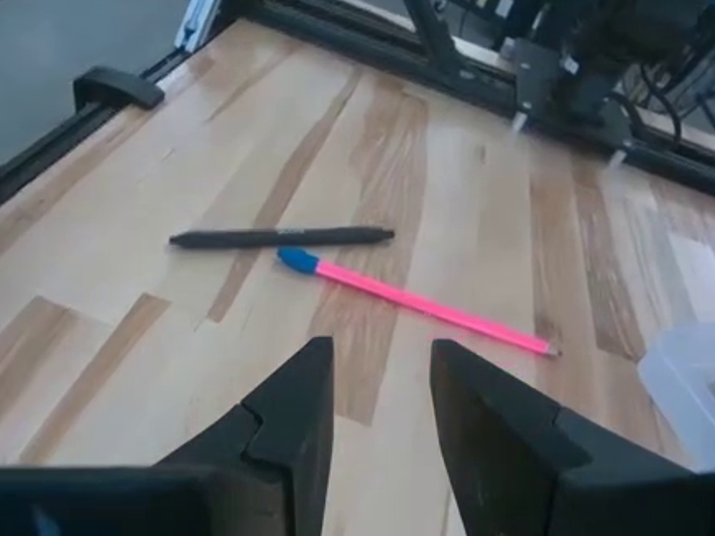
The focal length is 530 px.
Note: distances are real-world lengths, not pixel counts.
The Euclidean distance from the point at (247, 53) to the point at (372, 84) measures 12.3 cm.
Between the point at (372, 84) and the point at (28, 135), the one lying at greater depth is the point at (372, 84).
The distance from the camera to the point at (456, 132) is 50.5 cm.
Of the two, the point at (247, 53) and the point at (30, 43), the farther is the point at (30, 43).
From the point at (456, 132) to the point at (74, 326) it is 37.5 cm.
Looking through the camera, the point at (74, 326) is about 25.1 cm away.
